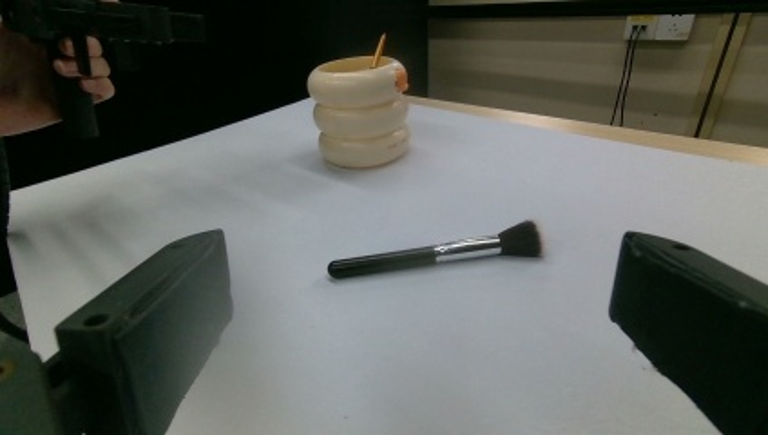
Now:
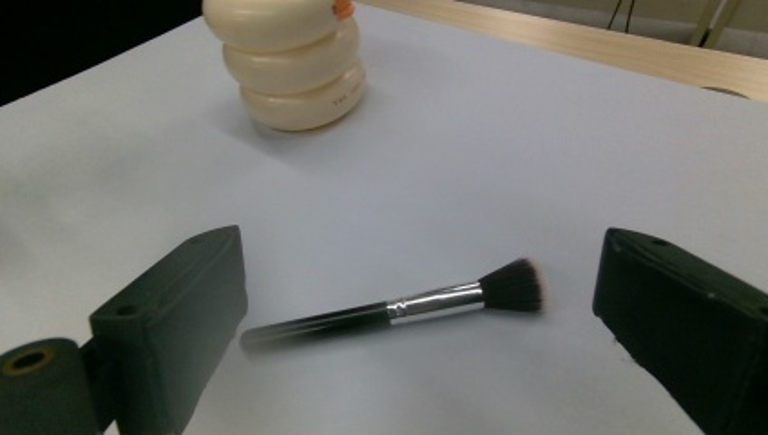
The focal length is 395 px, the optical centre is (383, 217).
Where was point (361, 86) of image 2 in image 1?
[406, 142]
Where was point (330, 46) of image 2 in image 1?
[389, 108]
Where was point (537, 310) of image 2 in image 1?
[538, 254]
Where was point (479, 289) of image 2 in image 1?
[498, 239]
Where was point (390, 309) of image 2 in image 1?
[436, 250]
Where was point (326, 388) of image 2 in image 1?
[390, 295]
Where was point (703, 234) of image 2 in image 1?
[655, 219]
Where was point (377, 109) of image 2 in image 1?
[416, 158]
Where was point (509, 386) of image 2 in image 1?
[521, 292]
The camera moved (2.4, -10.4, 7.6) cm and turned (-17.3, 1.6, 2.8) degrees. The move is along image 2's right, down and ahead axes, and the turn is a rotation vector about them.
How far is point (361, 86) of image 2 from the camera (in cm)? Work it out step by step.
Same point in image 1: (406, 142)
Lens distortion: small
Without the rotation = (406, 142) rotated by (17.3, -1.6, -2.8) degrees = (390, 6)
Parallax in y = 6 - 86 = -80 px
Pixels from centre = 6 - 217 = -211 px
Depth = (focal length · move down - pixels from centre · move ahead) / parallax = (395 · (-10.4) - (-211) · 7.6) / (-80) = (-4108 - (-1603.6)) / (-80) = -2504.4 / (-80) = 31.3 cm
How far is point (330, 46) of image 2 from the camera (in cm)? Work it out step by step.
Same point in image 1: (389, 108)
Lens distortion: small
Without the rotation = (389, 108) rotated by (17.3, -1.6, -2.8) degrees = (369, -37)
Parallax in y = -37 - 46 = -83 px
Pixels from centre = -37 - 217 = -254 px
Depth = (focal length · move down - pixels from centre · move ahead) / parallax = (395 · (-10.4) - (-254) · 7.6) / (-83) = (-4108 - (-1930.4)) / (-83) = -2177.6 / (-83) = 26.2 cm
